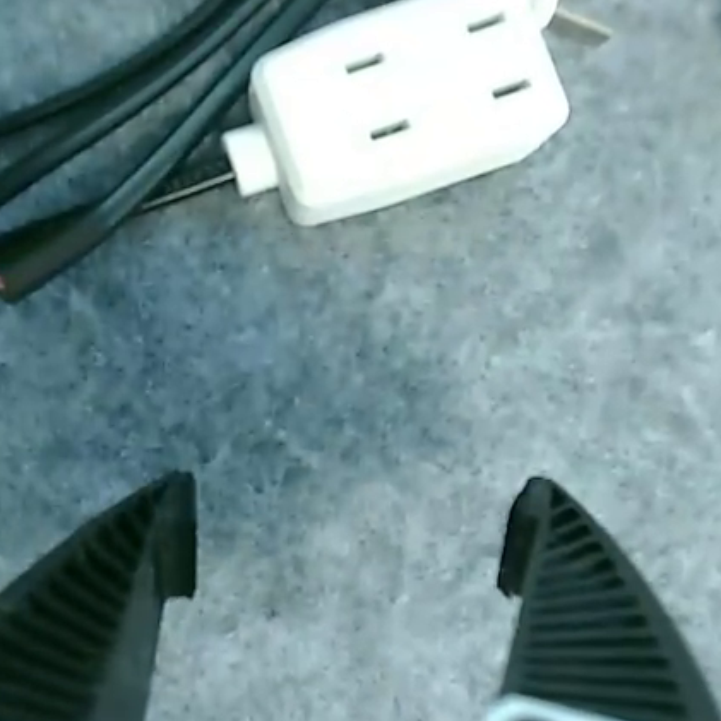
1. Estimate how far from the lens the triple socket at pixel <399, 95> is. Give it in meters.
0.131 meters.
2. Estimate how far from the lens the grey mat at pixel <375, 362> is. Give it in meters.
0.146 meters.
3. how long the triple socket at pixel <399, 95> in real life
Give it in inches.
2.3 inches.
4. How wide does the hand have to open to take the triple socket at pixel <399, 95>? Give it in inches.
1.3 inches.
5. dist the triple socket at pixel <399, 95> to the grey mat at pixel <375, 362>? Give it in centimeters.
4.8 centimeters.
